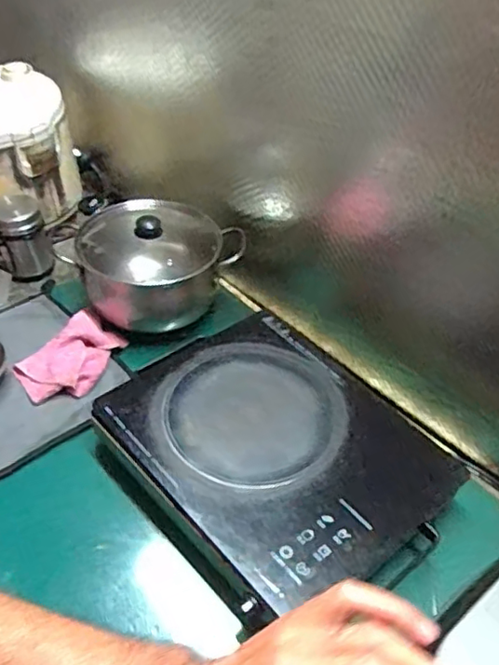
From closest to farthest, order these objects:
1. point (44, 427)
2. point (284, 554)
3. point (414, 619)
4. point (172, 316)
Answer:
point (414, 619) → point (284, 554) → point (44, 427) → point (172, 316)

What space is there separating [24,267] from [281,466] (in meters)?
0.624

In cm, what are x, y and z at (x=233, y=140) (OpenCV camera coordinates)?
(-2.7, -30.9, 105.9)

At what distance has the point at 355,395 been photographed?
824 millimetres

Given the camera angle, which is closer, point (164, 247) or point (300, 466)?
point (300, 466)

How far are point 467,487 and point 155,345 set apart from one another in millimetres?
521

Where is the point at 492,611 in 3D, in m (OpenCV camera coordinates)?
(0.151, 0.175, 0.355)

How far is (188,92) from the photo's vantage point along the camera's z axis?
3.284 ft

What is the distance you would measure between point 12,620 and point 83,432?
50.3 centimetres

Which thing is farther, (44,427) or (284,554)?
(44,427)

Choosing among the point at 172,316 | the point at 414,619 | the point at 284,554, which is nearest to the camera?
the point at 414,619

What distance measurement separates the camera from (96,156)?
1318mm

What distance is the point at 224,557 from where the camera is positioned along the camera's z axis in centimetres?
63.3

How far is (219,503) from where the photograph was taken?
0.674 meters

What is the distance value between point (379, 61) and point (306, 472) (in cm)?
51.6

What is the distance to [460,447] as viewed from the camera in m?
0.866

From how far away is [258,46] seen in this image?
829 mm

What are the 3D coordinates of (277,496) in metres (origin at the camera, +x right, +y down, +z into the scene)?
(0.033, 0.196, 0.691)

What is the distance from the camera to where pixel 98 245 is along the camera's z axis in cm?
104.6

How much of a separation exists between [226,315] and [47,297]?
0.988ft

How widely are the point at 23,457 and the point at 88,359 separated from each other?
178 mm

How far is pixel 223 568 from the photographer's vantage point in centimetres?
63.9

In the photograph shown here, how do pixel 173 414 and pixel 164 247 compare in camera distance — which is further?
pixel 164 247
